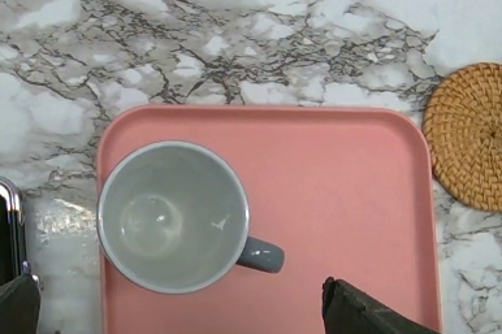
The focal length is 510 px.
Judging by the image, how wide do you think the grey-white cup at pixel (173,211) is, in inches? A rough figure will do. 3 inches
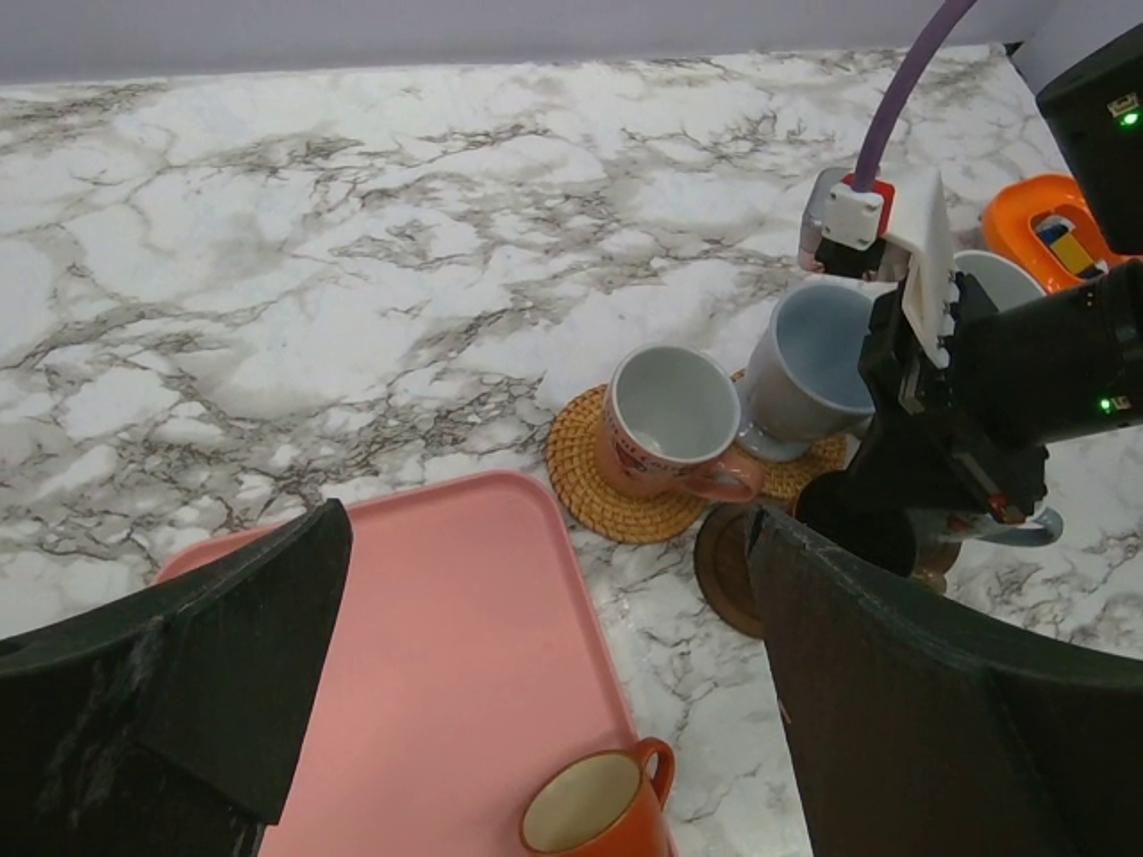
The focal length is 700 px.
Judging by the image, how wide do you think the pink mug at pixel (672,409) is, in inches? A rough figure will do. 3 inches
